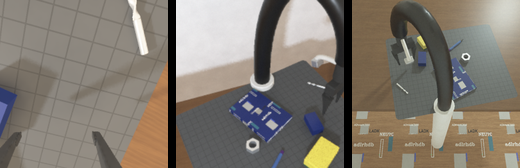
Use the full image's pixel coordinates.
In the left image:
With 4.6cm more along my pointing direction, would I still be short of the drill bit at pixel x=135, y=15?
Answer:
No.
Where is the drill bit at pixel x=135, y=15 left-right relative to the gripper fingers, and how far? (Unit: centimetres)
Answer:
Best guess: 7.0cm to the right.
